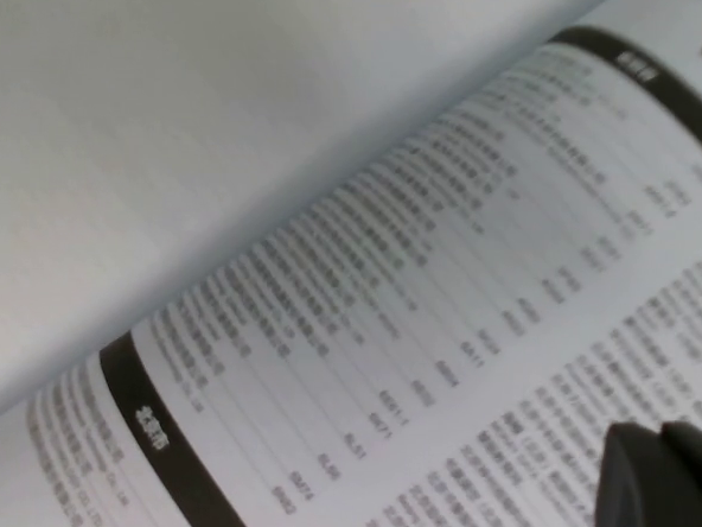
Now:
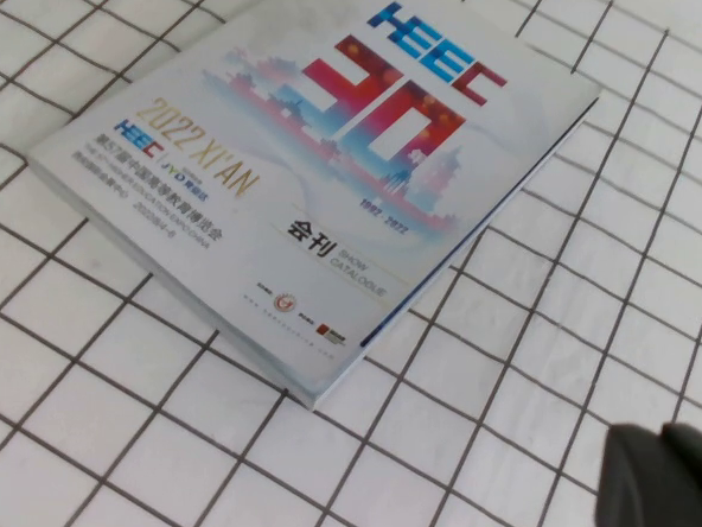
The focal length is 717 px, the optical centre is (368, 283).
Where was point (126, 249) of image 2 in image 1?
out of view
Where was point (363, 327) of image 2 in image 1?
out of view
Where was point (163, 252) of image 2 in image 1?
out of view
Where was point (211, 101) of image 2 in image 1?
[308, 345]
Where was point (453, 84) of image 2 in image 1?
out of view
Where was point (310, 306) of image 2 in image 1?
out of view
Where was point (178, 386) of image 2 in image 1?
out of view
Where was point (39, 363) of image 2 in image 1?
out of view
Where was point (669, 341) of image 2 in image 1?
out of view
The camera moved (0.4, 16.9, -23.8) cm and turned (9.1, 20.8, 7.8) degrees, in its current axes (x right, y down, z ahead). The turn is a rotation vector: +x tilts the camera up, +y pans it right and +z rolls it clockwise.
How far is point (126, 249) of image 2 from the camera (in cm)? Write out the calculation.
In image 1: out of view, so can't triangulate
Depth ≈ 38.4 cm
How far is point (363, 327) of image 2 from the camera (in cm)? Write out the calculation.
In image 1: out of view, so can't triangulate
Depth ≈ 38.1 cm
